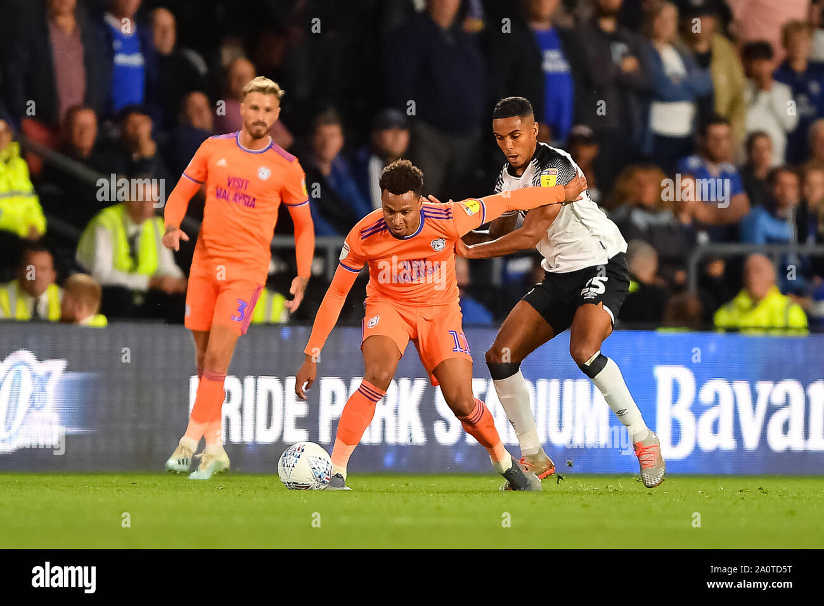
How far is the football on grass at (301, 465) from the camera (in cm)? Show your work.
Endpoints: (277, 466), (332, 466)
Actual span ≈ 29.9 cm
Span in pixels = 332 − 277 = 55 px
Focal length ≈ 1250 px
Depth = focal length × actual span / span in pixels = 1250 × 29.9 / 55 = 679.5 cm
